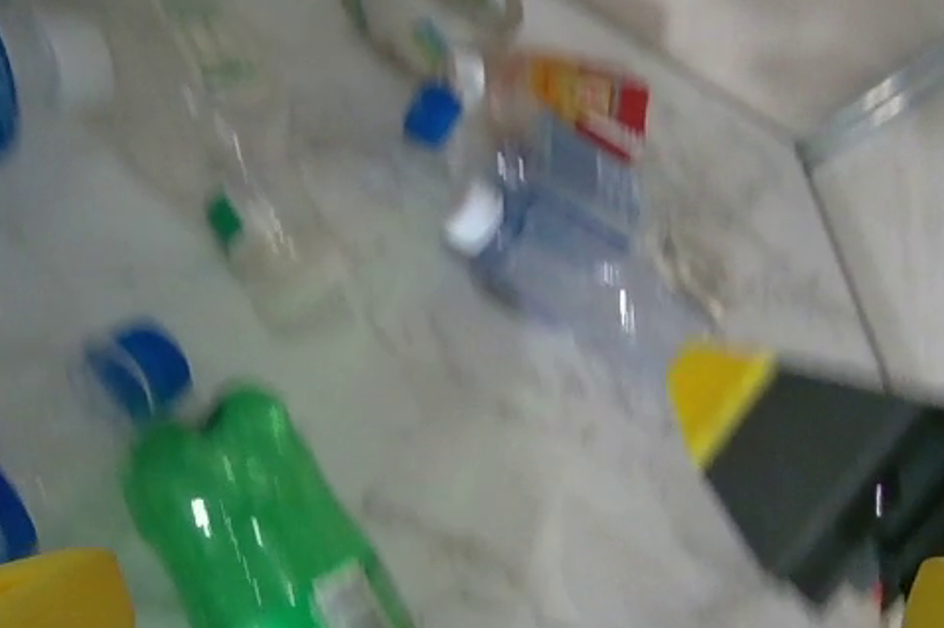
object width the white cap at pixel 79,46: 0.7 inches
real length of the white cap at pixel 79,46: 1.3 inches
